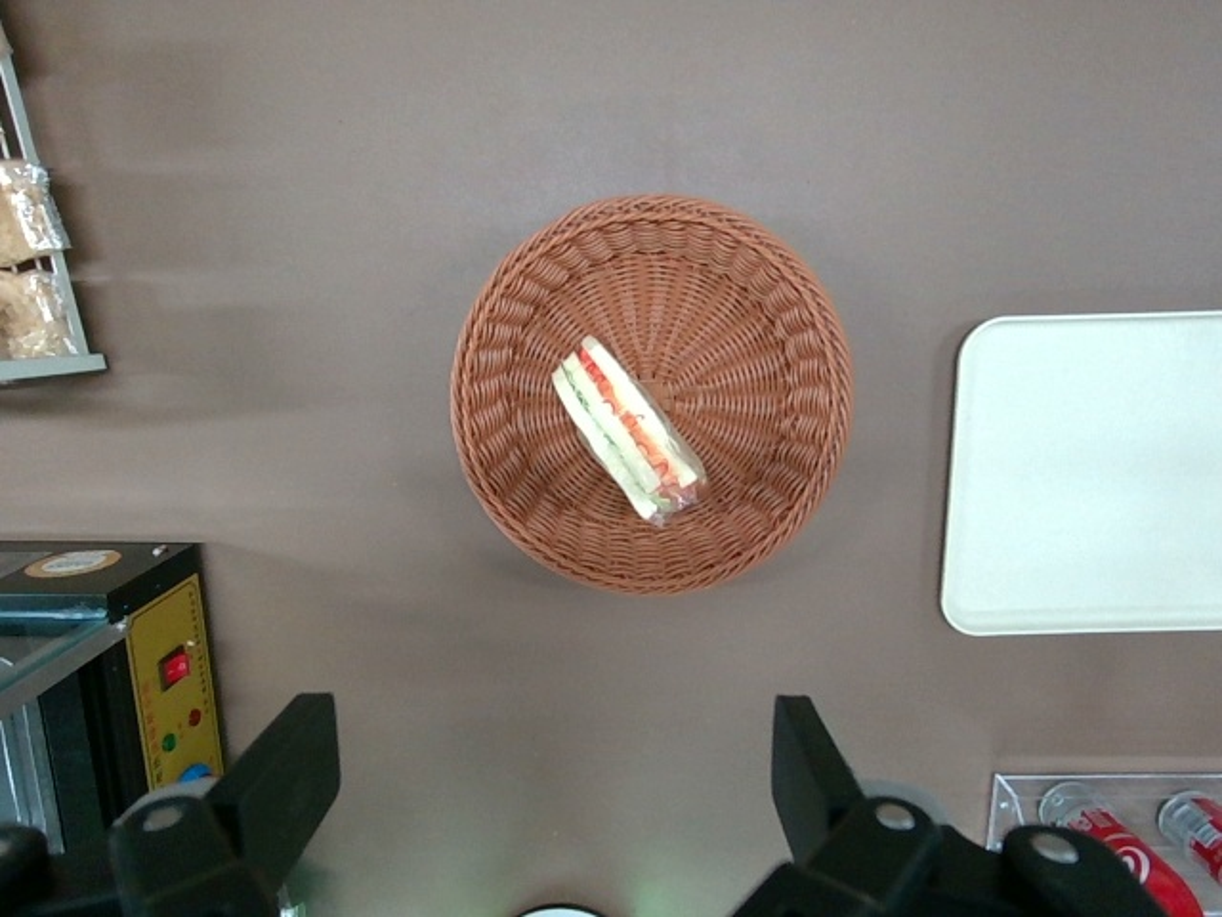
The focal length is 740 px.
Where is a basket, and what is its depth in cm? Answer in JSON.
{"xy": [764, 308], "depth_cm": 56.3}
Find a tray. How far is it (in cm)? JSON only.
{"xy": [1089, 480], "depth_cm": 60.5}
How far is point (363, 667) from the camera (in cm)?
65.1
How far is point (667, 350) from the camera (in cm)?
57.4
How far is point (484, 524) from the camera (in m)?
0.622
